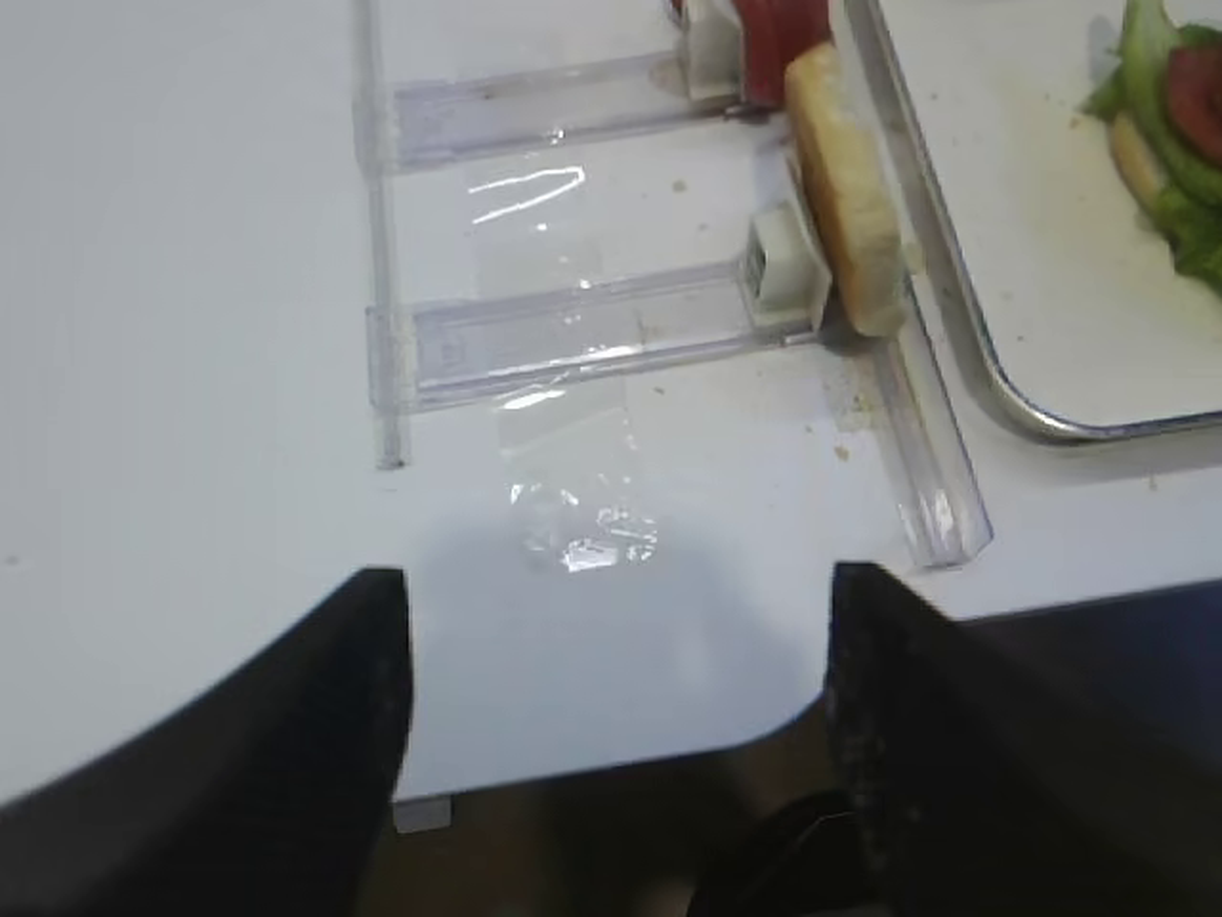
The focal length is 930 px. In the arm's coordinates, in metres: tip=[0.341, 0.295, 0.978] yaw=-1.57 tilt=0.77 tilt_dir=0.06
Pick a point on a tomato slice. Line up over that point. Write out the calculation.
Tomato slice: pixel (1194, 67)
Where the gripper would land: (646, 728)
Gap right in the picture ≈ 0.187 m
Gap up in the picture ≈ 0.203 m
Picture right, in the arm's axes = (cos(yaw), sin(yaw)) = (cos(-1.57), sin(-1.57)) = (0.001, -1.000)
Picture up, in the arm's axes = (-sin(yaw), cos(yaw)) = (1.000, 0.001)
Move = gap right × picture right + gap up × picture up = 0.187 × (0.001, -1.000) + 0.203 × (1.000, 0.001) = (0.203, -0.187) m
Target = tip + move = (0.341, 0.295) + (0.203, -0.187) = (0.544, 0.108) m
Length of the move = √(0.203² + (-0.187)²) = 0.276 m
Already lined up (within 0.02 m)? 0.276 ≥ 0.02, so no
